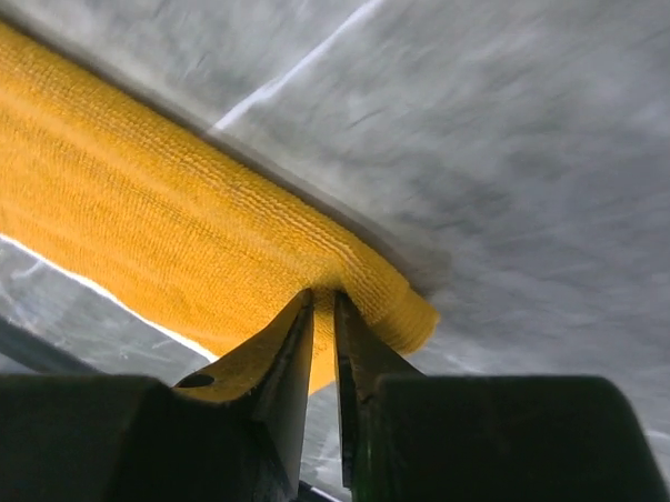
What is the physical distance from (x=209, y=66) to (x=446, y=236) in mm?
72

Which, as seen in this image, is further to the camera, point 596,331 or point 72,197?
point 72,197

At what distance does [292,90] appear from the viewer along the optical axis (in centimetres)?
9.9

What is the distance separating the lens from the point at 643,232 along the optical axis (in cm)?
9.3

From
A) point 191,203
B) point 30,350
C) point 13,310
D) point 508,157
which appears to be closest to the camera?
point 508,157

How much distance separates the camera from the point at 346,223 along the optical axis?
124 millimetres

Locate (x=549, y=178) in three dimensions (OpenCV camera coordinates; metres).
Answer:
(0.045, -0.015, 0.092)

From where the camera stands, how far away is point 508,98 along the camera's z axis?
8.3cm

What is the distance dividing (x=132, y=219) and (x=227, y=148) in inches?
2.16

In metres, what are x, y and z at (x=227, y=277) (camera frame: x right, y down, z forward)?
(-0.038, 0.009, 0.156)

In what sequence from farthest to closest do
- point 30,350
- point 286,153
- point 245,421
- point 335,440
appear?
point 30,350 > point 335,440 > point 286,153 > point 245,421

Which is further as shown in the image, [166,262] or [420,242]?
[166,262]

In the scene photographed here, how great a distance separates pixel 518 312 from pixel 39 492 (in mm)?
121

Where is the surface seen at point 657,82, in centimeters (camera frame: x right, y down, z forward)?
(5.4, -2.8, 7.2)

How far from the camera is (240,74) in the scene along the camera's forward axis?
0.100 meters

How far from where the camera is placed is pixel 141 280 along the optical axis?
180 mm

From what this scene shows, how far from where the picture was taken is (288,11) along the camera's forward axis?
0.086m

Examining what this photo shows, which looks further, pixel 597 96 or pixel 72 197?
pixel 72 197

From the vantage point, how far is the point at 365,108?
0.313ft

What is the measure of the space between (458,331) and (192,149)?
0.324ft

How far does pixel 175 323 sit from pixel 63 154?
0.287 ft

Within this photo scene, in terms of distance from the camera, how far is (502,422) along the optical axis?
32 millimetres

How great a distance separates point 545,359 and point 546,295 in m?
0.031
